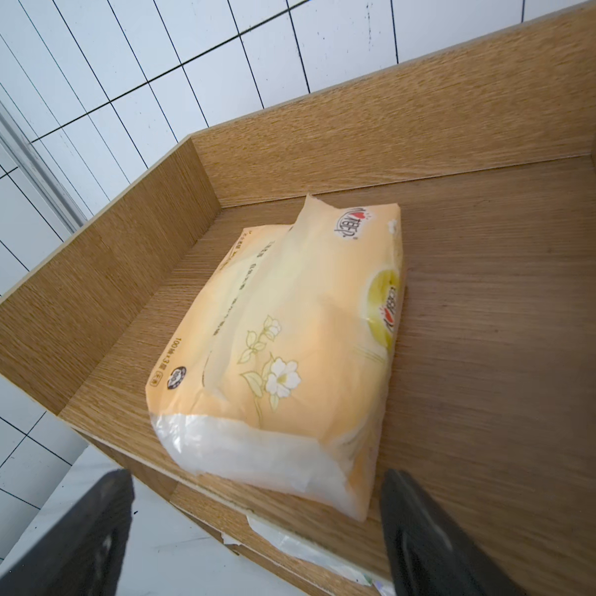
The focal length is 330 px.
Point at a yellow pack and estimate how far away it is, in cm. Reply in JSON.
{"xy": [267, 386], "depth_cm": 12.3}
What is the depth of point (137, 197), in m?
0.29
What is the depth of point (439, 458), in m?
0.13
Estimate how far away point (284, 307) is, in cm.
14.3
